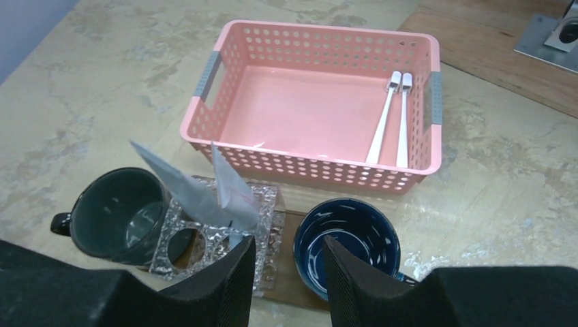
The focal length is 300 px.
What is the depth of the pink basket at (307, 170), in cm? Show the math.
Physical span ≈ 29.9 cm
Opposite edges: (192, 97), (442, 117)
Span in the image = √((442 − 192)² + (117 − 97)²) = 251 px
Depth = focal length × physical span / span in the image = 300 × 29.9 / 251 = 35.7 cm
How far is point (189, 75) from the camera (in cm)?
50.3
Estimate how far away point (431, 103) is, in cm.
34.4
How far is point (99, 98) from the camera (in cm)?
49.6
